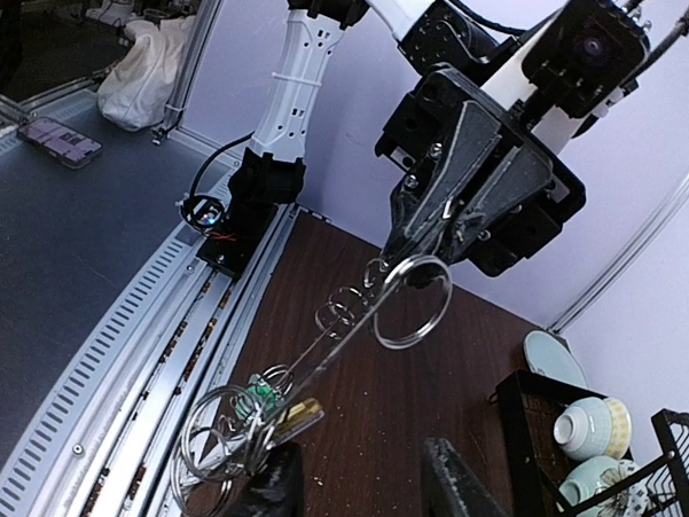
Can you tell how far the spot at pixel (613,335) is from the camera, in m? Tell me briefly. 0.711 meters.
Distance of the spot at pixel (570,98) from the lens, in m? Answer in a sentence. Its depth is about 0.129 meters.
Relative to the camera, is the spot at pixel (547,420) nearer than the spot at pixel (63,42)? Yes
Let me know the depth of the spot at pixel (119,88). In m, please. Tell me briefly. Roughly 0.578 meters.
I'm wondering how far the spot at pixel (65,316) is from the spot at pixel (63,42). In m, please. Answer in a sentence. The distance is about 3.260 meters.
